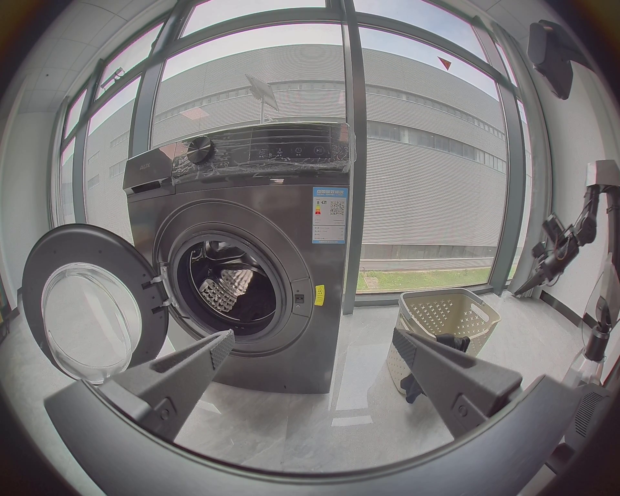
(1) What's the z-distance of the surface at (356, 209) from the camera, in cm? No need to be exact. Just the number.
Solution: 81
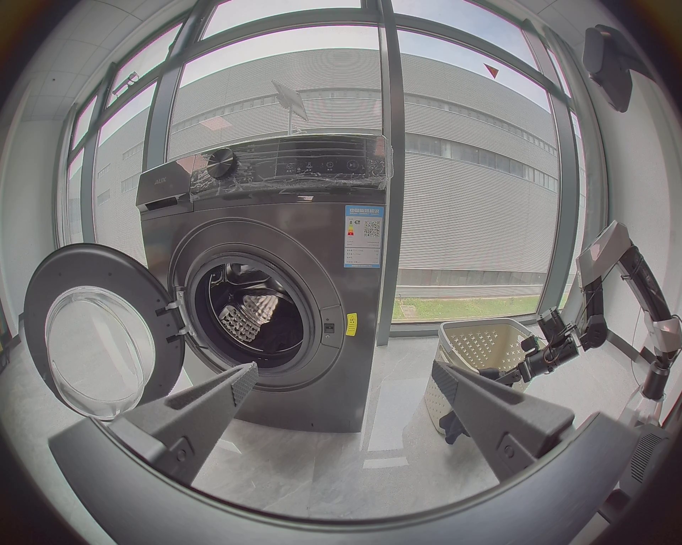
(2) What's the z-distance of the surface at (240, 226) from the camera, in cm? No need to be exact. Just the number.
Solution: 32
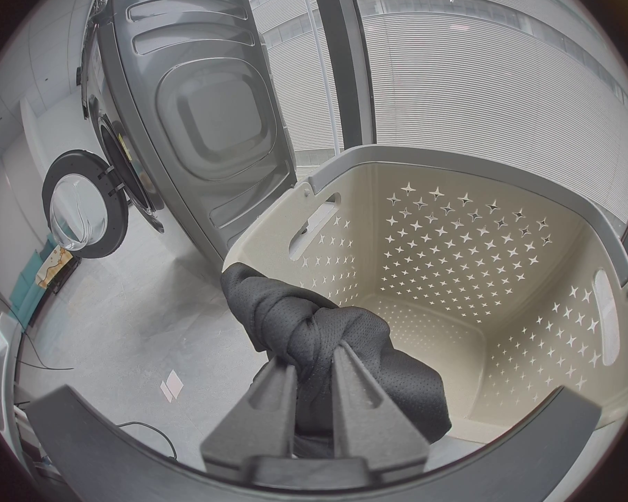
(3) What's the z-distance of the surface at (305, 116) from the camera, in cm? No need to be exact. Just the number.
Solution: 64
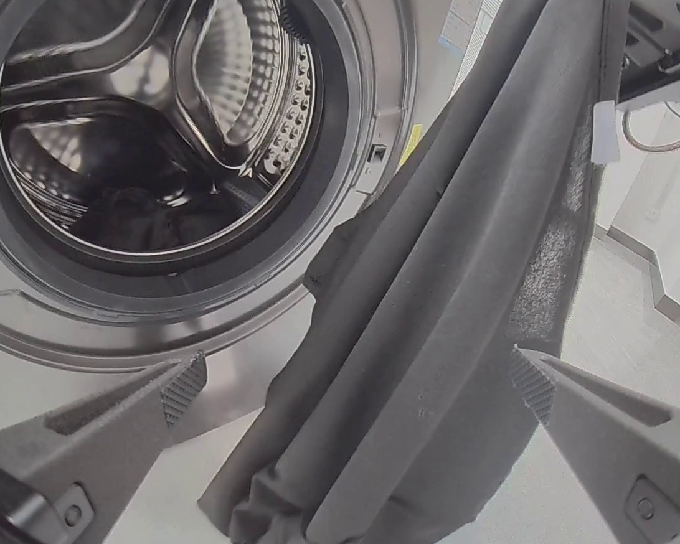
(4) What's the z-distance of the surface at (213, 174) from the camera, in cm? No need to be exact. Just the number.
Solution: 54
